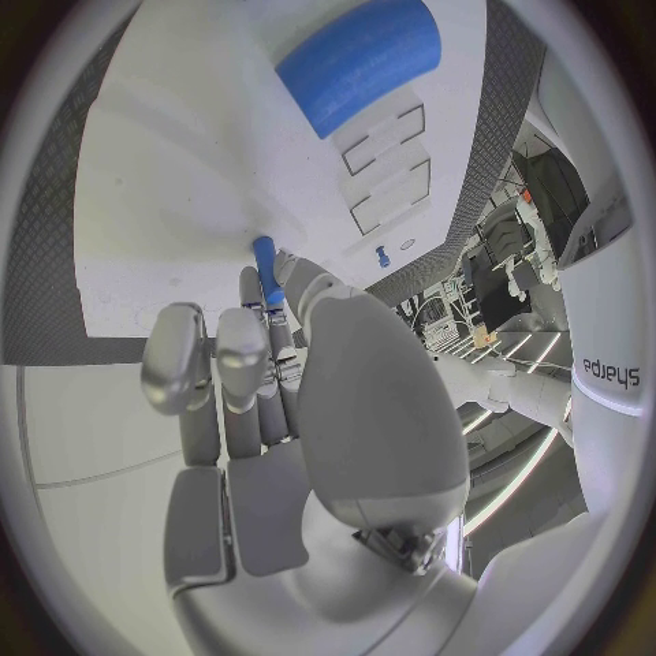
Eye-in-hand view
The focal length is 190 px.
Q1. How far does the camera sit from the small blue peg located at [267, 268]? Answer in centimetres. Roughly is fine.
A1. roughly 13 centimetres

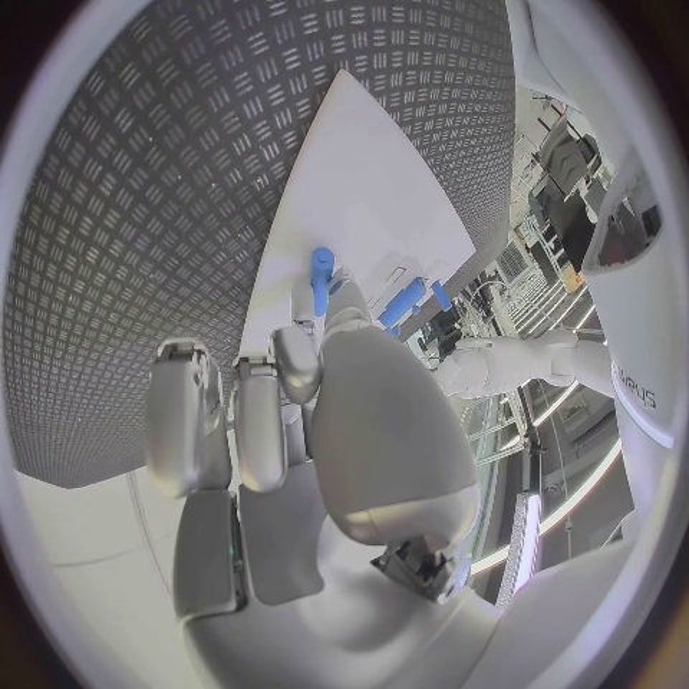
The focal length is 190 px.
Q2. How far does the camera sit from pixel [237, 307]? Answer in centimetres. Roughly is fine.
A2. roughly 13 centimetres

